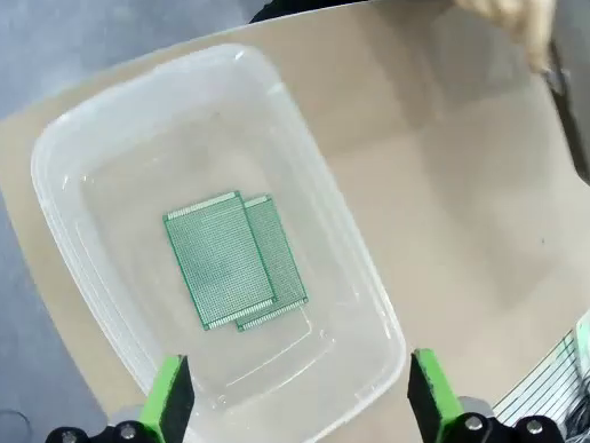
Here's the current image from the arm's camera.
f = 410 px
Q: closer to camera: pixel [577, 270] or pixel [162, 16]?
A: pixel [577, 270]
Q: Of pixel [446, 31] and pixel [316, 405], which lies nearer to the camera?
A: pixel [316, 405]
Q: Seen from the camera, which is farther off, pixel [465, 430] or pixel [486, 276]?
A: Pixel [486, 276] is more distant.
Q: Need depth of pixel [416, 82] from the camera.
A: I'd estimate 0.488 meters.
